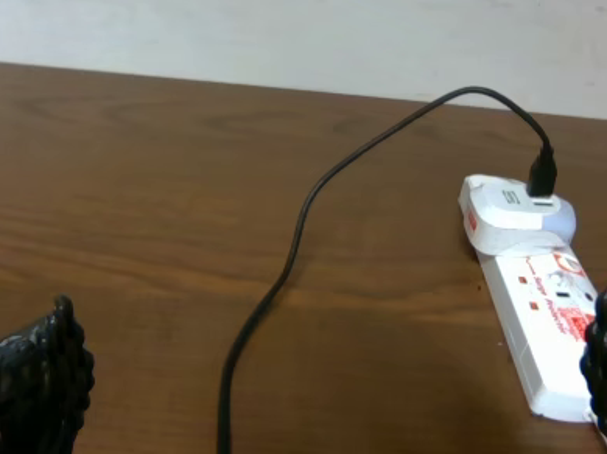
<question>If I nudge the black plug horizontally to increase its separation from the gripper, does it move right or left?</question>
<answer>right</answer>
<question>If you covered the right half of this photo with your hand, would most of the white adapter still be visible?</question>
<answer>no</answer>
<question>Is the white adapter less or more of a hazard to an arm working on the right side of the view than to one on the left?</question>
<answer>more</answer>
